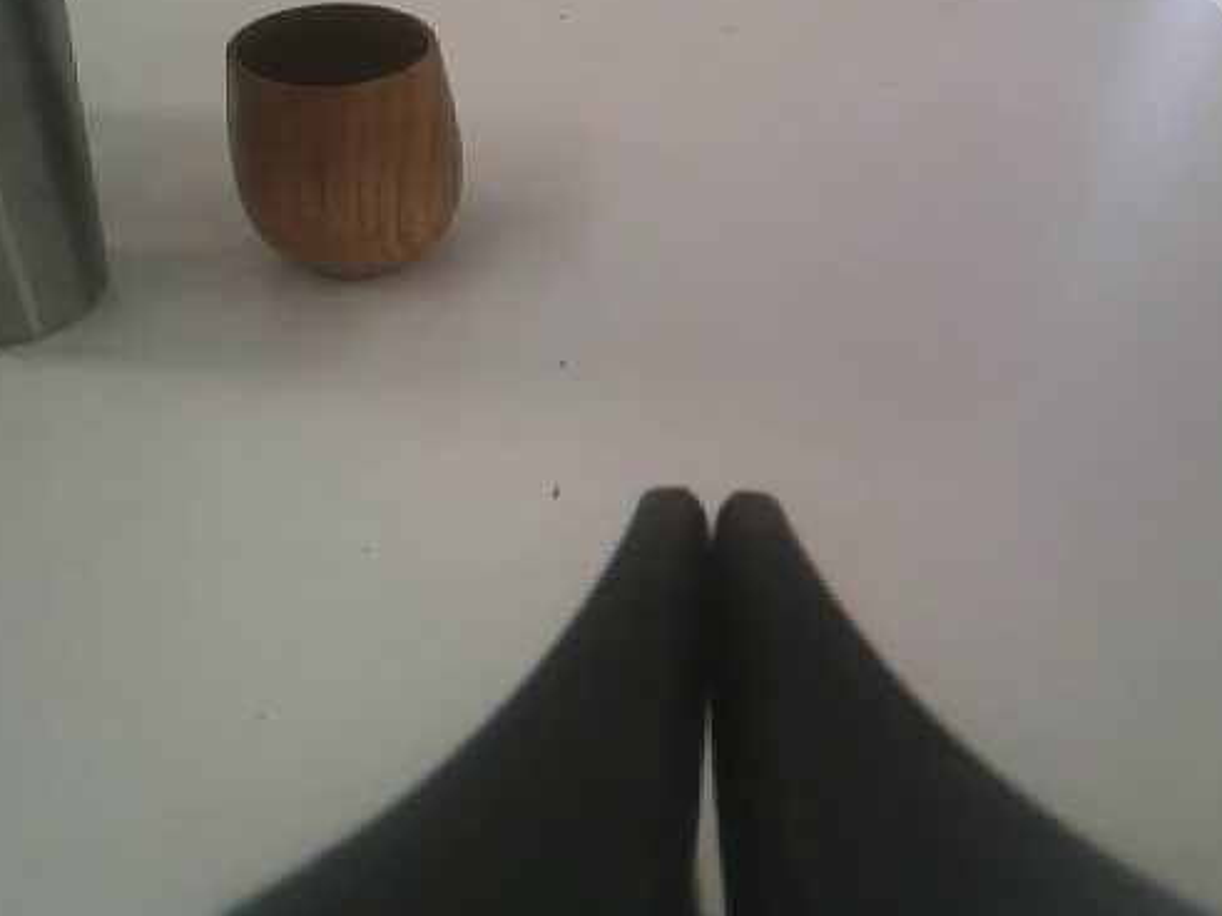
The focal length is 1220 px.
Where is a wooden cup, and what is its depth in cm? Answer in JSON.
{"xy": [342, 110], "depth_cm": 41.3}
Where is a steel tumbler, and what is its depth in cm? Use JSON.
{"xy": [6, 265], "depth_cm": 39.4}
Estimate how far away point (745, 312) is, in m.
0.451
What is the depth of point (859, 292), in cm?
46.5
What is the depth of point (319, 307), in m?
0.439
